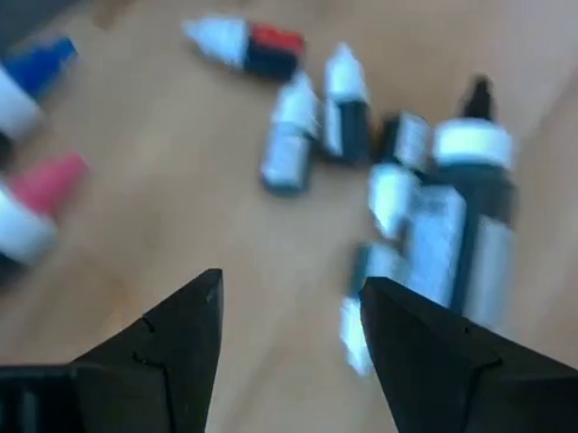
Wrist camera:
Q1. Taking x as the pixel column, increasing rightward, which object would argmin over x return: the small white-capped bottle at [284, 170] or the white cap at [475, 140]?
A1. The small white-capped bottle.

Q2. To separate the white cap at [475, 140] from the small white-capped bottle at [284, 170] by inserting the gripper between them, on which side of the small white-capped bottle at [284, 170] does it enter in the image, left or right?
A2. Right.

